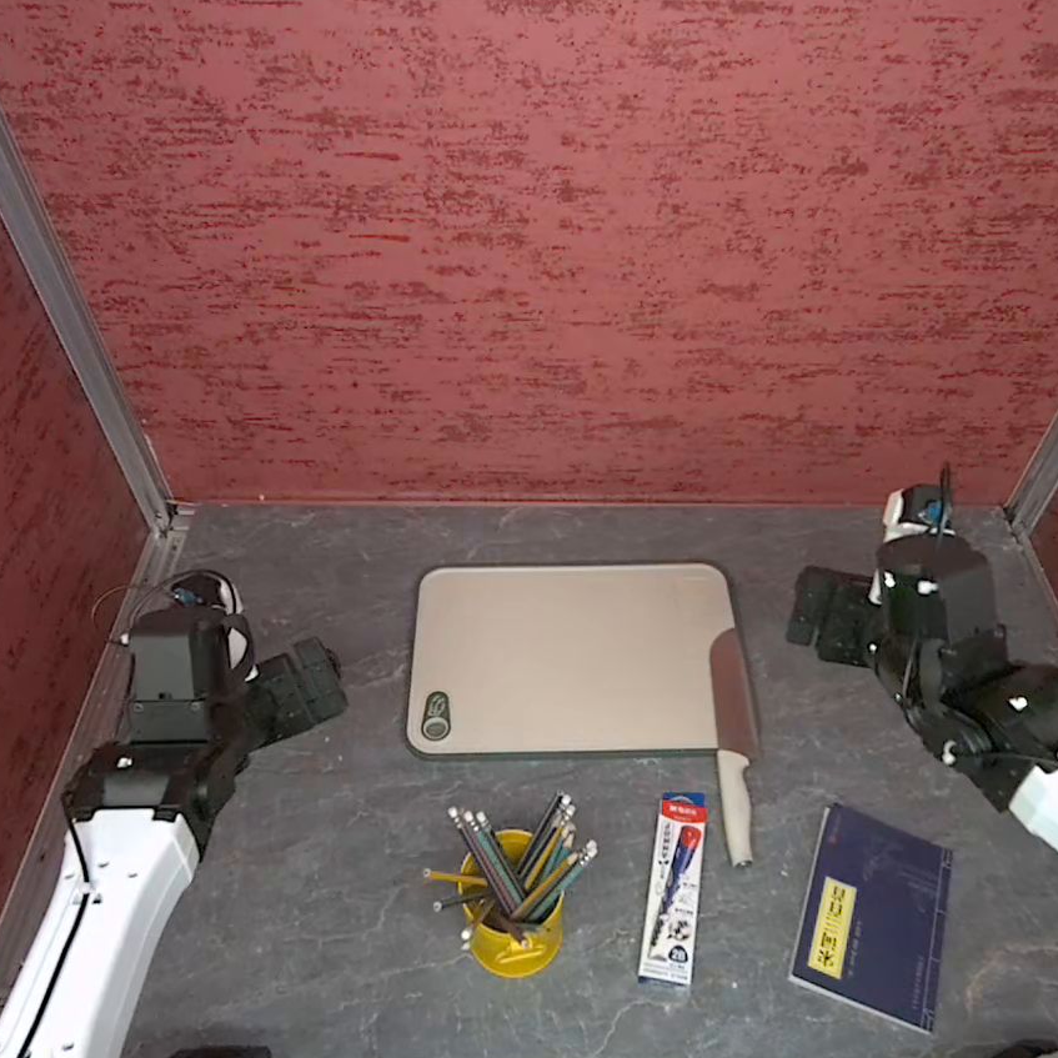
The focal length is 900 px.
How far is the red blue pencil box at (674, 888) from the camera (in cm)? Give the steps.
True span ≈ 19.2 cm
Edge pixels: (663, 984), (685, 792)
Apparent span = √((685 - 663)² + (984 - 792)²) = 193 px
Depth = focal length × true span / apparent span = 900 × 19.2 / 193 = 89.5 cm
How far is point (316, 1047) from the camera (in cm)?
80.9
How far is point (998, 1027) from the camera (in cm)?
82.7
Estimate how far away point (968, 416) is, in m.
1.160
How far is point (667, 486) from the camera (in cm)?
125.0
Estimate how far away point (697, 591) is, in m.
1.144
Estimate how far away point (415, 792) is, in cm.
97.0
